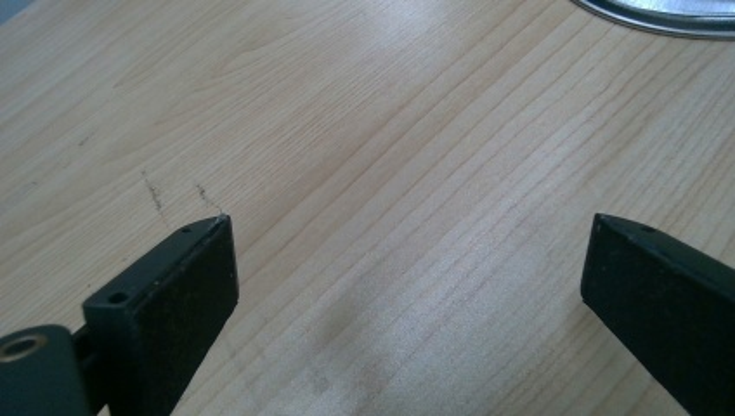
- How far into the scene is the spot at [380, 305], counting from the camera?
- 13.2 centimeters
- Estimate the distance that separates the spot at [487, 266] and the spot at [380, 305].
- 3.9 centimeters
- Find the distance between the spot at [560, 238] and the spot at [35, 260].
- 23.6 centimeters
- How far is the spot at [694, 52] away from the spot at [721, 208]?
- 6.4 centimeters
